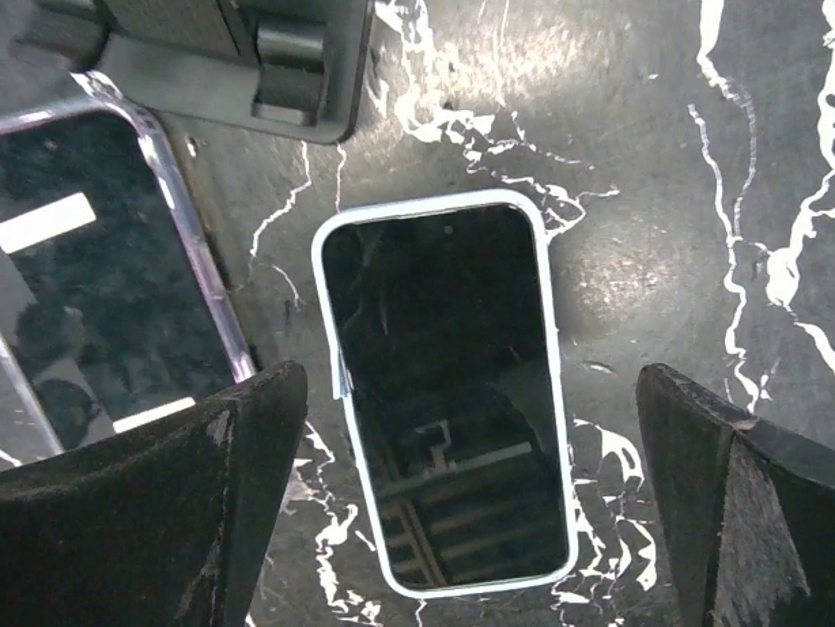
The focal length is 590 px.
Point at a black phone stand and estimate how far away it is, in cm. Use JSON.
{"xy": [233, 49], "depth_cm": 14.2}
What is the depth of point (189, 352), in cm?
19.8
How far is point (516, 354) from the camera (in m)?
0.205
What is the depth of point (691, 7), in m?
0.185
